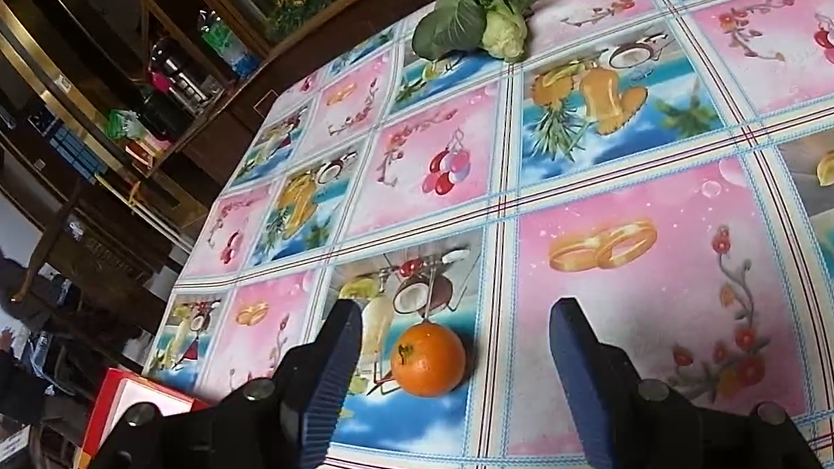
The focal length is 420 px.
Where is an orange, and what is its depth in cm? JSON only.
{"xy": [429, 353], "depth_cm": 17.6}
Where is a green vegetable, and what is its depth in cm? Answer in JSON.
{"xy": [483, 5], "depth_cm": 33.2}
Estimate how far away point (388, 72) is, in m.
0.472
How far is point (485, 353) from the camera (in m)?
0.193
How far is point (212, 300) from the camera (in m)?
0.387
